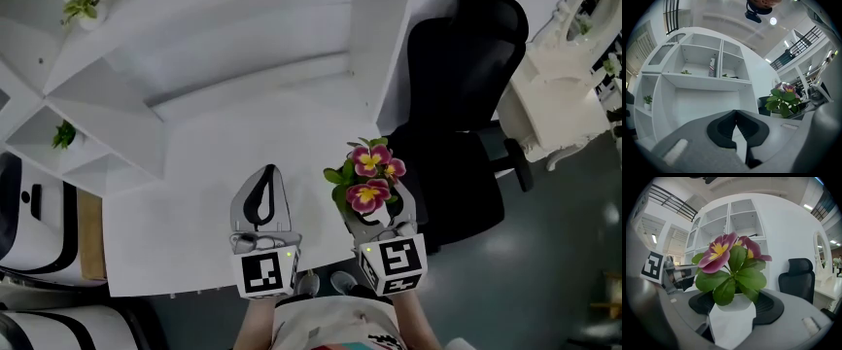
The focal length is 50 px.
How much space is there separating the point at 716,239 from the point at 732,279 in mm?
63

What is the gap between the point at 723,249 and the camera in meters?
0.068

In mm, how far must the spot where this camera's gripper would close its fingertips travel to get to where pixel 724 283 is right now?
49

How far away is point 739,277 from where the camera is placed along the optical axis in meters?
0.065

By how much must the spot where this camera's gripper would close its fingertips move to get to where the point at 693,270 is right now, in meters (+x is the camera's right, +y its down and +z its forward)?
(-0.110, -0.032, 0.019)

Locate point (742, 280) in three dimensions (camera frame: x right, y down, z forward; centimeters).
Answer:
(1.0, 2.3, 6.3)

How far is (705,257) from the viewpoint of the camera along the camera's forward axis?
0.064 metres

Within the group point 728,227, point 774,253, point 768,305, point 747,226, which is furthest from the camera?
point 747,226

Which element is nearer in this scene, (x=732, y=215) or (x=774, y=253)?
(x=732, y=215)

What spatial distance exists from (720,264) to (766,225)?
2.528ft

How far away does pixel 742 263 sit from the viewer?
71 mm

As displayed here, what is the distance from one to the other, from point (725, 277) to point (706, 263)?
0.030 m

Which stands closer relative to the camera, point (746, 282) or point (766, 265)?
point (746, 282)

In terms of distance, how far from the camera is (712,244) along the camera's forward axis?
2.76 inches

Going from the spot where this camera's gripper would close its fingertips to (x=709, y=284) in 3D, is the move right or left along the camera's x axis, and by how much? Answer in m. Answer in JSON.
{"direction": "left", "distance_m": 0.023}

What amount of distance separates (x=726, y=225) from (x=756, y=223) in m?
0.309

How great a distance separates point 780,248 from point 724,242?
0.665 metres

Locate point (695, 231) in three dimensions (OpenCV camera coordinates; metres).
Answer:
(-0.510, -0.414, 0.514)

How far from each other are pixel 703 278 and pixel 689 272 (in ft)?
0.335

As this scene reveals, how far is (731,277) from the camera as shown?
0.235ft

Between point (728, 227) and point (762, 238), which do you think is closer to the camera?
point (762, 238)

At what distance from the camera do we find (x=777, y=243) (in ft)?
1.496

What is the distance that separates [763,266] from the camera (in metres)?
0.073

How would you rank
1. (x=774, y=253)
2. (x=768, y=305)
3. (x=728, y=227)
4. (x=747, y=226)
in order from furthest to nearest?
1. (x=747, y=226)
2. (x=774, y=253)
3. (x=728, y=227)
4. (x=768, y=305)

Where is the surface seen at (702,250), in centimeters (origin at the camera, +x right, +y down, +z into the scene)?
(-35.2, -13.9, 50.9)

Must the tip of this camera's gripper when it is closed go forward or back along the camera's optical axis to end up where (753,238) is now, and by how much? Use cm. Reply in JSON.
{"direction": "forward", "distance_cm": 20.9}

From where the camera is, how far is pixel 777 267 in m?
0.449
